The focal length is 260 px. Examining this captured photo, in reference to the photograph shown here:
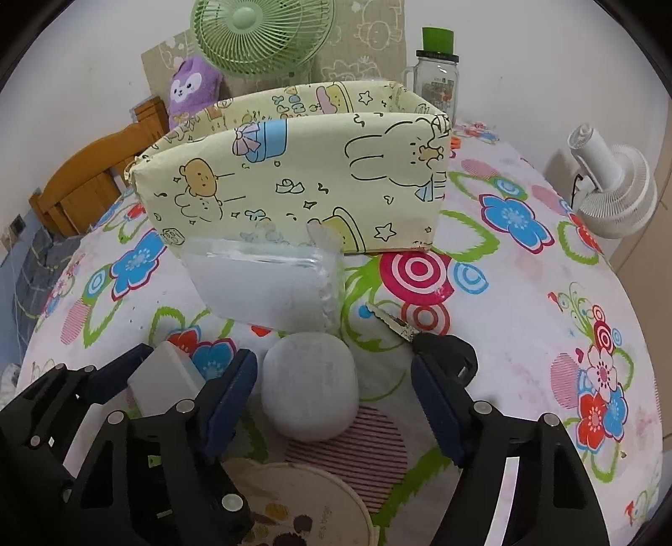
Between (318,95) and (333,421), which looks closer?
(333,421)

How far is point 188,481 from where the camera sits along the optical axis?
44 mm

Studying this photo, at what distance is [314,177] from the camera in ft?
0.415

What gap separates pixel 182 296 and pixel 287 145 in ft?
0.441

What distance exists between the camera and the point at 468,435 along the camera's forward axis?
6.2 centimetres

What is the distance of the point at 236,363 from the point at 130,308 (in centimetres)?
15.0

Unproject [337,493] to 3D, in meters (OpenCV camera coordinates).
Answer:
(0.001, 0.088, 0.085)

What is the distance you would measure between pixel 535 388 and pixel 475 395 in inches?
1.67

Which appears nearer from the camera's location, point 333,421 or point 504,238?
point 333,421

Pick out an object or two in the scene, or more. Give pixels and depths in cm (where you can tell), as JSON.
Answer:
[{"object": "jar", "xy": [437, 71]}, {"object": "clear plastic box", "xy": [261, 286]}, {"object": "round patterned disc", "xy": [293, 504], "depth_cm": 8.2}, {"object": "yellow cartoon fabric box", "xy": [293, 177], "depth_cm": 12.6}, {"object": "key", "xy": [390, 323], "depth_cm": 14.3}, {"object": "white fan", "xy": [608, 189]}]

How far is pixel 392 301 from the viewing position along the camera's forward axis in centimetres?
15.4

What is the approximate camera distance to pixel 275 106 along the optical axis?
8.21 inches

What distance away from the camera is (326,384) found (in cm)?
10.7

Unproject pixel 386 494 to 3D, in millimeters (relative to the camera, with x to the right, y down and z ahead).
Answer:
(24, 95, 89)

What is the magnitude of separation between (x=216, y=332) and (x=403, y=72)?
0.574 m

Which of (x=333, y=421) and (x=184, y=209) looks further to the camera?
(x=184, y=209)

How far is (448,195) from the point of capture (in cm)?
21.9

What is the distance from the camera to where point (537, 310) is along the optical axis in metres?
0.136
